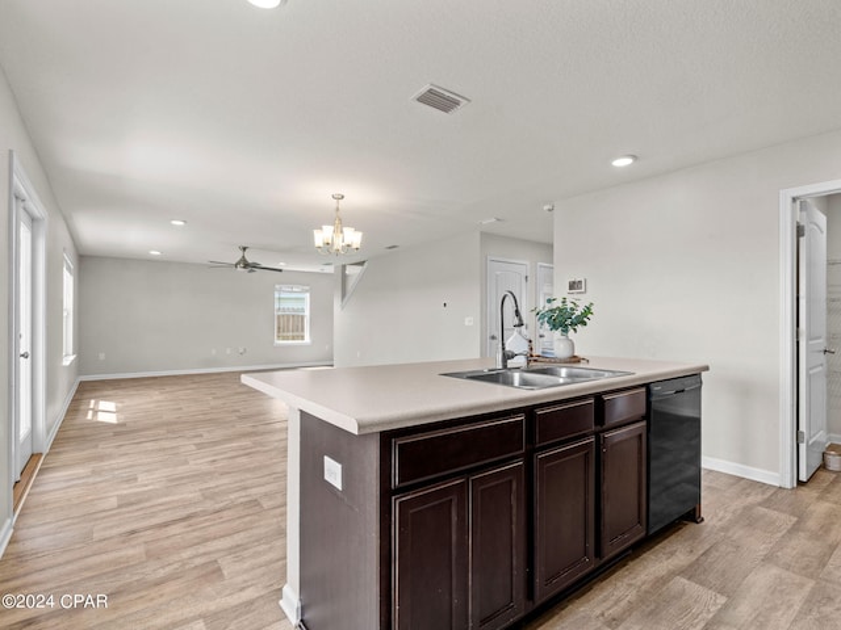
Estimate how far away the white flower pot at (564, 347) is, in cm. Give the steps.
Endpoints: (564, 333), (564, 359)
Actual size ≈ 15.4 cm
Size in pixels = 359 - 333 = 26 px
Focal length ≈ 440 px
Depth = focal length · actual size / size in pixels = 440 · 15.4 / 26 = 260.6 cm
